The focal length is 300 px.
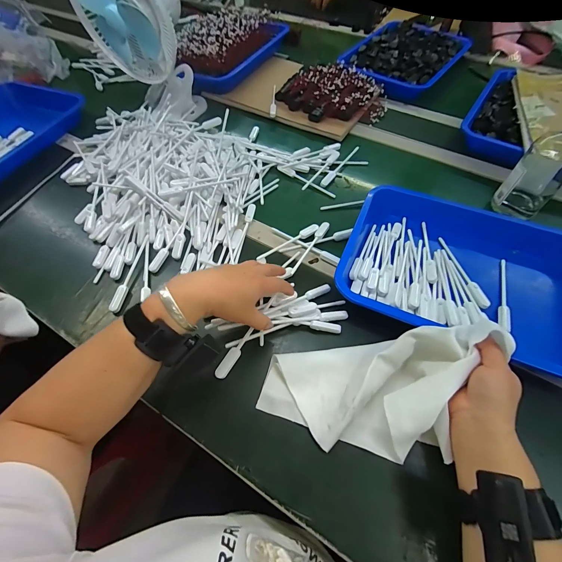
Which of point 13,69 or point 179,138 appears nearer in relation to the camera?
point 179,138

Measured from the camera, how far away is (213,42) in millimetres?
774

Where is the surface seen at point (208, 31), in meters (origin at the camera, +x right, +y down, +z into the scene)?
(-0.197, -0.679, 0.805)

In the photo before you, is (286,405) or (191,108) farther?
(191,108)

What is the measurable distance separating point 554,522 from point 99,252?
64.9cm

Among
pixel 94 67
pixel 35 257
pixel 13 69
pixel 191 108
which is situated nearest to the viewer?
pixel 35 257

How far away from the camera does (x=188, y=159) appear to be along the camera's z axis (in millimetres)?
584

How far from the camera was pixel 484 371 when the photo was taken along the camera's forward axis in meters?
0.327

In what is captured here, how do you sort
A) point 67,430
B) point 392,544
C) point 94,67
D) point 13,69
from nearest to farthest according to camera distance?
point 67,430 → point 392,544 → point 13,69 → point 94,67

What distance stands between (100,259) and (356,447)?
1.563ft

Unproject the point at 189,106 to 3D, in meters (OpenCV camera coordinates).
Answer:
(-0.220, -0.421, 0.712)

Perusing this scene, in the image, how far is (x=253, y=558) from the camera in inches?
9.67

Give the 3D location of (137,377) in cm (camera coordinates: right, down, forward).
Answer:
(-14.5, 9.8, 29.9)

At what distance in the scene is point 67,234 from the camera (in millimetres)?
531

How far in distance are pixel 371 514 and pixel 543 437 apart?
228 mm

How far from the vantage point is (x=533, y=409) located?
0.372m

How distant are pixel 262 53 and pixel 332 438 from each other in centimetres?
93.0

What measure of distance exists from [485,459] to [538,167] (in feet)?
1.647

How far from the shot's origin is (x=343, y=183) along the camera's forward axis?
612 millimetres

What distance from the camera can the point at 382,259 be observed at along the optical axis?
47.7 centimetres

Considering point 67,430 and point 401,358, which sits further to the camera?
point 401,358

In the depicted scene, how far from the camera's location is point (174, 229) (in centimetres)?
51.6
